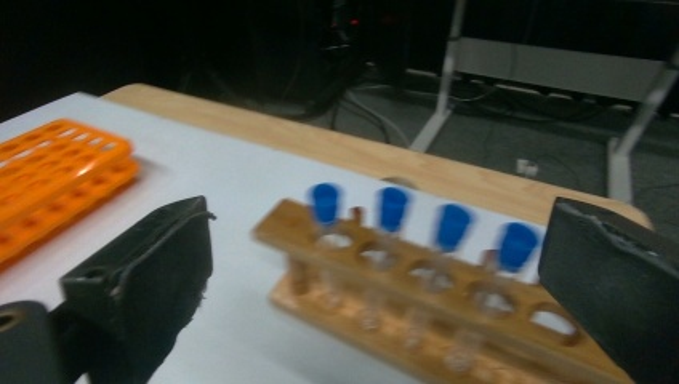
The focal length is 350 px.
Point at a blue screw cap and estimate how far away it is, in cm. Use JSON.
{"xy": [393, 196], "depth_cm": 17.3}
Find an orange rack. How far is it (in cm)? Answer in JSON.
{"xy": [66, 164], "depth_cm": 33.3}
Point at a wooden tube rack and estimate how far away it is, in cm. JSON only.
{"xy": [529, 354], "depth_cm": 15.9}
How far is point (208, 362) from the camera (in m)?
0.234
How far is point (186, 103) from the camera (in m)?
0.578
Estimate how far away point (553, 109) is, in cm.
177.4
